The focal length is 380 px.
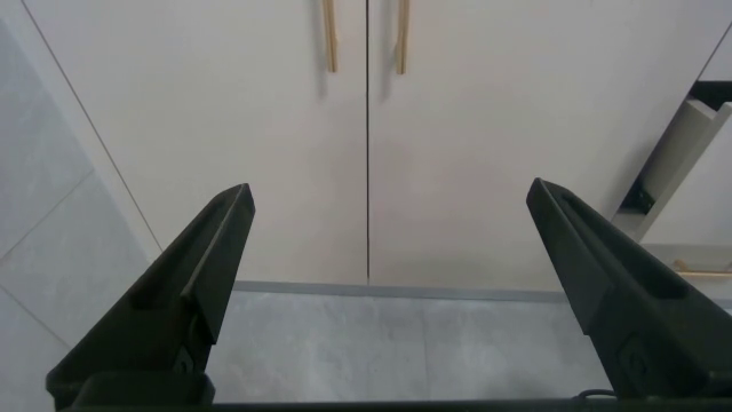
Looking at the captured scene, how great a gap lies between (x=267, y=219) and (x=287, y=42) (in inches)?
11.33

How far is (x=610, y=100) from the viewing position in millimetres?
446

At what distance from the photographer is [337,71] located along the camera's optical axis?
1.441 feet

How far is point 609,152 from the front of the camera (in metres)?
0.496

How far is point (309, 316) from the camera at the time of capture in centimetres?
76.4

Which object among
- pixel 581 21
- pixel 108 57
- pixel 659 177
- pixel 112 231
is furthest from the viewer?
pixel 112 231

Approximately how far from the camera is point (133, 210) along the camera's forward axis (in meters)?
0.611

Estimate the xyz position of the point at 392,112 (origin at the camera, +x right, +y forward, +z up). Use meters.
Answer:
(0.036, 0.471, 0.122)

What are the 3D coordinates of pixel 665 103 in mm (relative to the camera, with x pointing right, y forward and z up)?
(364, 447, 128)

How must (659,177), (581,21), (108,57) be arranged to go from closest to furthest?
1. (581,21)
2. (108,57)
3. (659,177)

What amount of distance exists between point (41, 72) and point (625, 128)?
2.426 ft

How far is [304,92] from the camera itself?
0.459 m

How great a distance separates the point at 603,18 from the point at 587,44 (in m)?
0.026

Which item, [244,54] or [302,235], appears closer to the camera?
[244,54]

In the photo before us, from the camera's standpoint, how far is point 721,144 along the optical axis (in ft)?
1.391

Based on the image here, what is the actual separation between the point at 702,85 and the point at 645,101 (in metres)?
0.068

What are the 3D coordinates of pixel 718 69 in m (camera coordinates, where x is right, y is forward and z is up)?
(0.399, 0.417, 0.157)

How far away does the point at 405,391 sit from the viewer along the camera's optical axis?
0.671 meters

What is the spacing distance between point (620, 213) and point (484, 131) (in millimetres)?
275

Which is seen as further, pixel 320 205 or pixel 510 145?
pixel 320 205

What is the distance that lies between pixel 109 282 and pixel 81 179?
170 mm

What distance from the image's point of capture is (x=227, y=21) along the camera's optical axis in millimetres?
407

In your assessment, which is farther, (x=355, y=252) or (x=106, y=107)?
(x=355, y=252)
